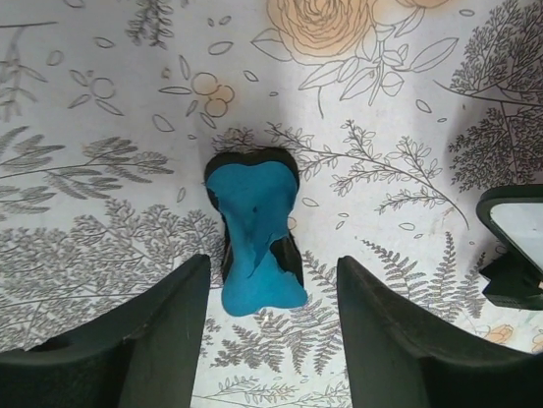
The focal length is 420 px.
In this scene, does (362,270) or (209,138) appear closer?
(362,270)

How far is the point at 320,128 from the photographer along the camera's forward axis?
0.172 metres

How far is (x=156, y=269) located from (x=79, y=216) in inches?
1.65

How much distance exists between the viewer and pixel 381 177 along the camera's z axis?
18.7cm

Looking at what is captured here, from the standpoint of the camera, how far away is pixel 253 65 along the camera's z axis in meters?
0.156

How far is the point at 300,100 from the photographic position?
16.5 centimetres

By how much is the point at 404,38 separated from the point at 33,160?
0.149m

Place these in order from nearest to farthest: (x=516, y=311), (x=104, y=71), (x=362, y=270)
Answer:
(x=362, y=270) < (x=104, y=71) < (x=516, y=311)

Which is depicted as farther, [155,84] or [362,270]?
[155,84]

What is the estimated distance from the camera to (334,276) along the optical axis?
213mm

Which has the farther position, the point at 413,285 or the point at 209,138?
the point at 413,285

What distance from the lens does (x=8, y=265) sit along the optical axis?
0.611ft

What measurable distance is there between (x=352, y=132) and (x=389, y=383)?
11.6 cm

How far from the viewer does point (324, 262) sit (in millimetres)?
207

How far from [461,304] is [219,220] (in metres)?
0.147

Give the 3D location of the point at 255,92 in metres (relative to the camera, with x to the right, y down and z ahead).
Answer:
(-0.006, -0.042, 0.161)

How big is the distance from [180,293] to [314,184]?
9.5 cm

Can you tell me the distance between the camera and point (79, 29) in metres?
0.143

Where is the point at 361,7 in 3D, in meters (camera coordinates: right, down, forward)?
(0.033, -0.071, 0.151)

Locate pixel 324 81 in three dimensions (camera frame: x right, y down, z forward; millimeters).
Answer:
(21, -47, 162)

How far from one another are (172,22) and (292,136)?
6.1 centimetres

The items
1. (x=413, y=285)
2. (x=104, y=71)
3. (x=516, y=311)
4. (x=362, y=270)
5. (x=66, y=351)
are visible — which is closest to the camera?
(x=66, y=351)

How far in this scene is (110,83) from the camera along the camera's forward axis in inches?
6.03
